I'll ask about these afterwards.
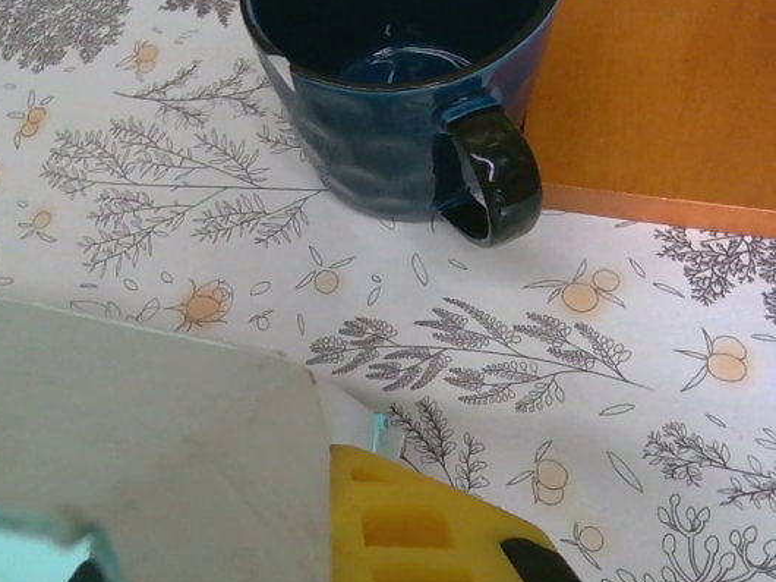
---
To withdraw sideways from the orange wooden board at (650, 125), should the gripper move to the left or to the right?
left
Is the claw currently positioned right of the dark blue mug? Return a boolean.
False
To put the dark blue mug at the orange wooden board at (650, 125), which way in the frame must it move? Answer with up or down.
down
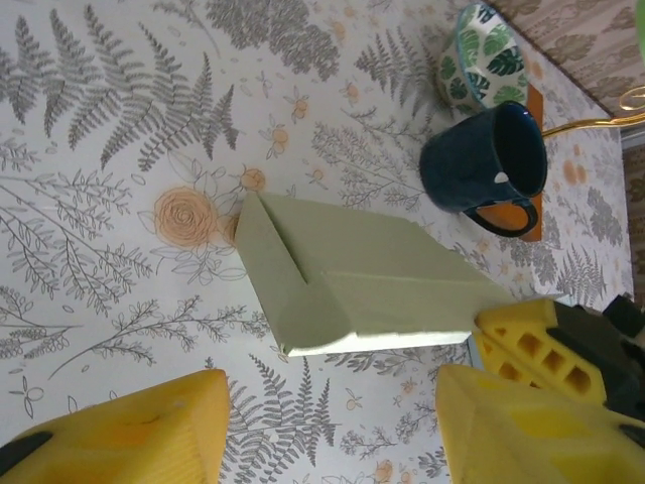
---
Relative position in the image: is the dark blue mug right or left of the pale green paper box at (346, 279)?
right
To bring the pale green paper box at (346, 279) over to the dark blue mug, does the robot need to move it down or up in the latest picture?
up
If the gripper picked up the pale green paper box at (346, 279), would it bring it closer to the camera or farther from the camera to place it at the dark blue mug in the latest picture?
farther
